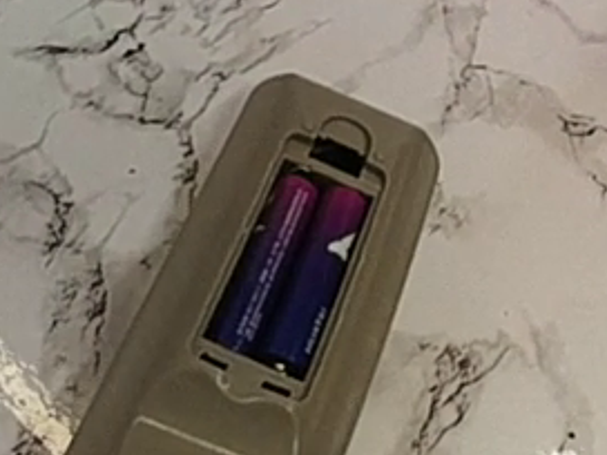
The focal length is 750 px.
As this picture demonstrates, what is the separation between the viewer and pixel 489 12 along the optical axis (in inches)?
9.14

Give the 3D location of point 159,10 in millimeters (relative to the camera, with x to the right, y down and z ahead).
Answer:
(-40, -61, 202)

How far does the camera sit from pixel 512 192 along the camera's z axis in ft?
0.659

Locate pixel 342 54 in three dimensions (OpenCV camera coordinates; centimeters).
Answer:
(1.1, -4.9, 20.9)

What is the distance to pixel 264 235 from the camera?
6.10 inches

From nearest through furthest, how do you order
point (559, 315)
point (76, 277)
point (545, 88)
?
point (76, 277) → point (559, 315) → point (545, 88)

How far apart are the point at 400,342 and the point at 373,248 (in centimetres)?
2.7

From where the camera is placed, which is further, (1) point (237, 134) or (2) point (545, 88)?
(2) point (545, 88)

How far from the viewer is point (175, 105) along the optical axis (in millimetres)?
188

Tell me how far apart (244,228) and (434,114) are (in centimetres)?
7.8

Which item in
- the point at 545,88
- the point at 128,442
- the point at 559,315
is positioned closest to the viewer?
the point at 128,442

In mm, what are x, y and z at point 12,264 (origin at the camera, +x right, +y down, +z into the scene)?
(-65, 9, 159)

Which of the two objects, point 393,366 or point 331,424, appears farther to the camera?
point 393,366

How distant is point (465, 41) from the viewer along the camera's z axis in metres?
0.223

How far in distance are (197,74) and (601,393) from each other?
0.437 feet

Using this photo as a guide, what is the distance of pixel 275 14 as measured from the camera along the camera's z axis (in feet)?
0.691

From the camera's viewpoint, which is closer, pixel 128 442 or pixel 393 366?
pixel 128 442

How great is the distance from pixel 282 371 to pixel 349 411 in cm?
1.6

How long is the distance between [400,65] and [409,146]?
1.88 inches

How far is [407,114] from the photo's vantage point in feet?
0.670

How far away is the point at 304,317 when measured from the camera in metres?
0.149

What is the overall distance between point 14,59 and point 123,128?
3.6cm

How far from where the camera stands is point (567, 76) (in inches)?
8.96
